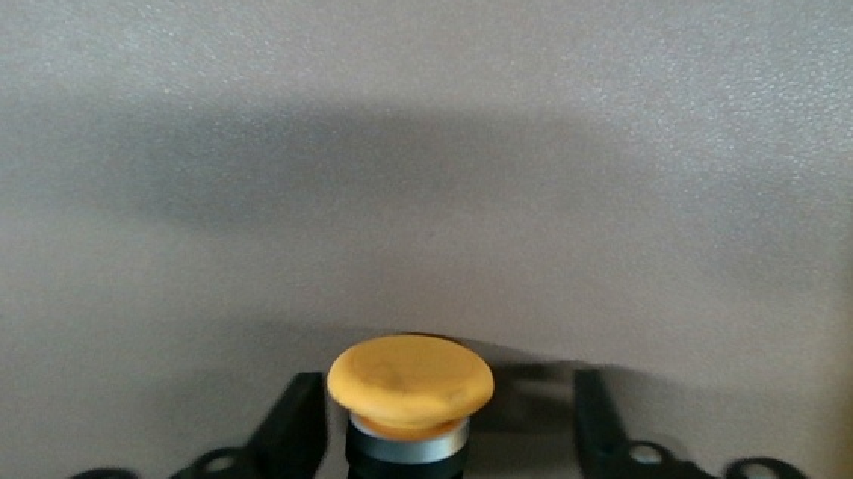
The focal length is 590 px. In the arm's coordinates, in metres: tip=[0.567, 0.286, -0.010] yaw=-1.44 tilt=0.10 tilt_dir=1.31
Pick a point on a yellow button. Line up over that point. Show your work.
Yellow button: pixel (412, 387)
Where the gripper would land: (448, 395)
Error right in the image: about -0.003 m
Error up in the image: about 0.018 m
Image right, in the arm's axes = (cos(yaw), sin(yaw)) = (cos(-1.44), sin(-1.44)) = (0.130, -0.991)
Image up, in the arm's axes = (-sin(yaw), cos(yaw)) = (0.991, 0.130)
Move = error right * image right + error up * image up = -0.003 * (0.130, -0.991) + 0.018 * (0.991, 0.130) = (0.017, 0.005) m
Target = tip + move = (0.567, 0.286) + (0.017, 0.005) = (0.584, 0.291) m
Length of the move = sqrt(0.017^2 + 0.005^2) = 0.018 m
Lined up before the move (within 0.02 m)? 0.018 < 0.02, so yes
